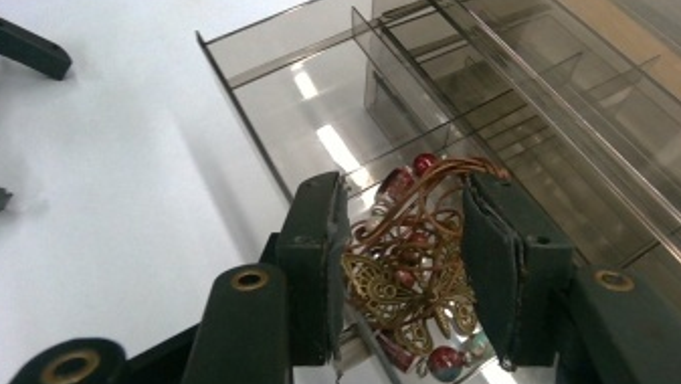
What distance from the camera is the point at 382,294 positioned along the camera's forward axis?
0.134m

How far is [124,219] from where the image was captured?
240mm

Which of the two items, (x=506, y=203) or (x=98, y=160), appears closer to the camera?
(x=506, y=203)

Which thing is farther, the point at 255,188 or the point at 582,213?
the point at 255,188

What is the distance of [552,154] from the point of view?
0.465 feet

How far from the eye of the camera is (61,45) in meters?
0.306

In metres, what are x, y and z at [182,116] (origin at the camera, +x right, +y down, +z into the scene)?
(-0.096, -0.046, 0.273)

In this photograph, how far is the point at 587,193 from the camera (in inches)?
5.32

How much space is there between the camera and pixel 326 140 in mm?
261

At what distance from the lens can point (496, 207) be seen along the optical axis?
86 millimetres

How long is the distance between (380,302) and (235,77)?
4.41 inches

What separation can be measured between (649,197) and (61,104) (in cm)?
31.1

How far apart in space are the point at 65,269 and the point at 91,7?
8.03 inches

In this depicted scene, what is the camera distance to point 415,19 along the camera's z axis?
18.0 cm

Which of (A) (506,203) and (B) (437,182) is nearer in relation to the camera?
(A) (506,203)

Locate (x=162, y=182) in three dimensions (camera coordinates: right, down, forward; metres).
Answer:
(-0.098, -0.005, 0.250)

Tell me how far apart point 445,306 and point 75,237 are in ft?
0.648
